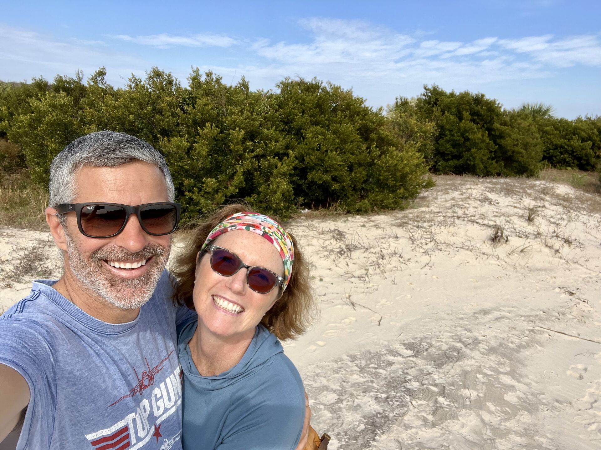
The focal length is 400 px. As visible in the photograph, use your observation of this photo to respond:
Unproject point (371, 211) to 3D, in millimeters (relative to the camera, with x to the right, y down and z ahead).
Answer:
(1625, -306, 9289)

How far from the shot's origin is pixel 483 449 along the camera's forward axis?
9.47 feet

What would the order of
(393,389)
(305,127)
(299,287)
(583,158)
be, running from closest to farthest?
(299,287)
(393,389)
(305,127)
(583,158)

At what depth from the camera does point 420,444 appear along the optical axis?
2936 mm

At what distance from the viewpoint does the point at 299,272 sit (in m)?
2.03

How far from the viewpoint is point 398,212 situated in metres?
9.59

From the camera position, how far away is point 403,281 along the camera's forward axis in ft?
19.6

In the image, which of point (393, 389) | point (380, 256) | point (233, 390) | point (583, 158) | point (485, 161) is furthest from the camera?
point (583, 158)

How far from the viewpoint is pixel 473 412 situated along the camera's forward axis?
327 centimetres

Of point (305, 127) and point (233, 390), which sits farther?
point (305, 127)

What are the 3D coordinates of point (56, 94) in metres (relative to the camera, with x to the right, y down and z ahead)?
(-4.78, -2.56, 7.91)

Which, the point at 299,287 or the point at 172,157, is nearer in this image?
the point at 299,287

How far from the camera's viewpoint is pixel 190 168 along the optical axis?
7.05 metres

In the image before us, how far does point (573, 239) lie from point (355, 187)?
4622 millimetres

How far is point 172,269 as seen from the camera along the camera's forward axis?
6.99 ft

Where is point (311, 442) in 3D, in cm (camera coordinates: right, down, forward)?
(5, 90, 167)

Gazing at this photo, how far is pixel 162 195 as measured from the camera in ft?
5.03

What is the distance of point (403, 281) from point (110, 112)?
5.64m

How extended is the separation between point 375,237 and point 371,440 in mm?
4903

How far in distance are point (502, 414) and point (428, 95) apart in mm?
15809

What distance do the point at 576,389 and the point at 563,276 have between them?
3426 millimetres

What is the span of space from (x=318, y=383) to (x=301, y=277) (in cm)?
200

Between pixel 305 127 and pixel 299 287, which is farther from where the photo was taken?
pixel 305 127
